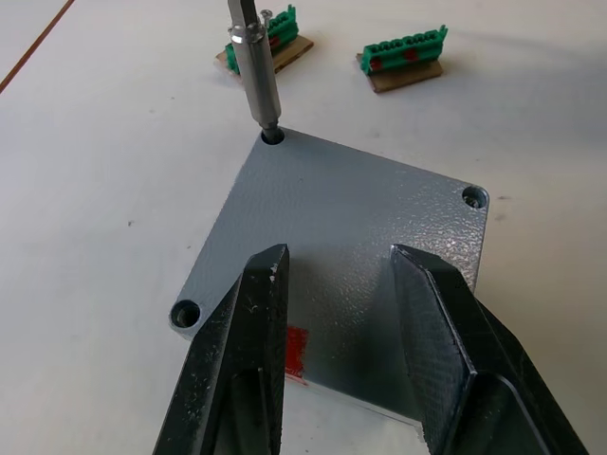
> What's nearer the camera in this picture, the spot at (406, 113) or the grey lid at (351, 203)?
the grey lid at (351, 203)
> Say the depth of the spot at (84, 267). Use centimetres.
~15.9 cm
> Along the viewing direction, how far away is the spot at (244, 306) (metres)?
~0.069 m
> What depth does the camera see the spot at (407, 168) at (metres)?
~0.117 m
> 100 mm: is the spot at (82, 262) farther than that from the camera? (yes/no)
yes
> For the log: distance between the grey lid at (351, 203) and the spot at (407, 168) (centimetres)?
~2.2 cm
